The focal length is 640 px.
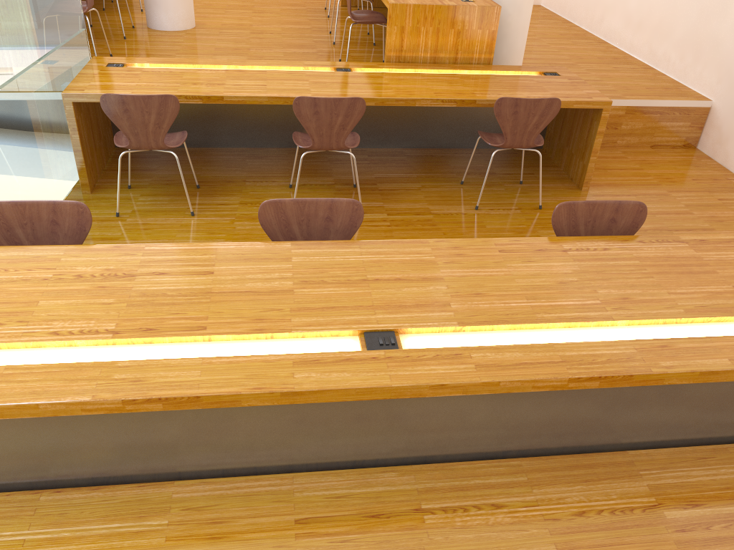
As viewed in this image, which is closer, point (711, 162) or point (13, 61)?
point (13, 61)

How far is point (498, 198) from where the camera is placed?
159 inches

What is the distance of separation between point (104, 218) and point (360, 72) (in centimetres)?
181

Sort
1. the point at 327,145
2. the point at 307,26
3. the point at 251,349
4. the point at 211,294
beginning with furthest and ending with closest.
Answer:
the point at 307,26 → the point at 327,145 → the point at 211,294 → the point at 251,349

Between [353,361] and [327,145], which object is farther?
[327,145]

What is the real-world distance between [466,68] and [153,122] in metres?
2.14

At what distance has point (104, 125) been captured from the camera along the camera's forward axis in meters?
4.11

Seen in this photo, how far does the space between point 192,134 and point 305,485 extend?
127 inches

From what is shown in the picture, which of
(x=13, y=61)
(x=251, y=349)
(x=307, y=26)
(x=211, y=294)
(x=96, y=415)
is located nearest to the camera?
(x=96, y=415)

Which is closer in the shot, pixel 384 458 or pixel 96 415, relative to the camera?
pixel 96 415

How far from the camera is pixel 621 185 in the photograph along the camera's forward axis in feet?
14.1

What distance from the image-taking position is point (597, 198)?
411 cm

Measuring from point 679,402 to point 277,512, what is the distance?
1.19m

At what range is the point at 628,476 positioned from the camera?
1.85 meters

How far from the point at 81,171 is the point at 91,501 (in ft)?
8.27

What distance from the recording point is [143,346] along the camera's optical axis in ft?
5.81

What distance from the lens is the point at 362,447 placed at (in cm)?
179

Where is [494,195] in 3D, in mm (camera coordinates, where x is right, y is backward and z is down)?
(813, -4061, -506)

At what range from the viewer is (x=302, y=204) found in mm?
2344

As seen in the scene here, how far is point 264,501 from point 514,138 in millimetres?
2674

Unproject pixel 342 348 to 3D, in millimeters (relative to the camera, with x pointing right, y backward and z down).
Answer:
(-70, -1810, 209)

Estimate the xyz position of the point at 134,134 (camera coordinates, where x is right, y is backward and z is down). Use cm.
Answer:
(-122, -335, -74)

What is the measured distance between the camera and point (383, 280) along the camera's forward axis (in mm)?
2075
